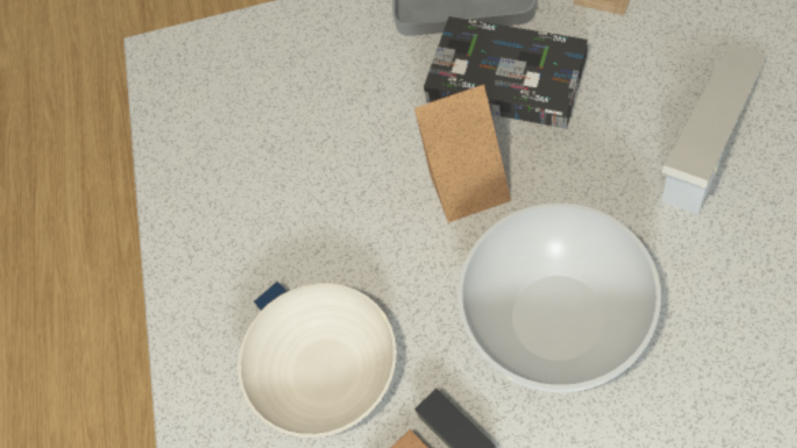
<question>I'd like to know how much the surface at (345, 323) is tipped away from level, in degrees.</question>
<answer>around 32 degrees</answer>
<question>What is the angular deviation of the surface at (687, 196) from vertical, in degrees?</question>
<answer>around 0 degrees</answer>
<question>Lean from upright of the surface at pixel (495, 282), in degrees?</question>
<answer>around 45 degrees</answer>
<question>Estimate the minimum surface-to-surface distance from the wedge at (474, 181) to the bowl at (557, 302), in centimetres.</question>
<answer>around 7.0 centimeters</answer>
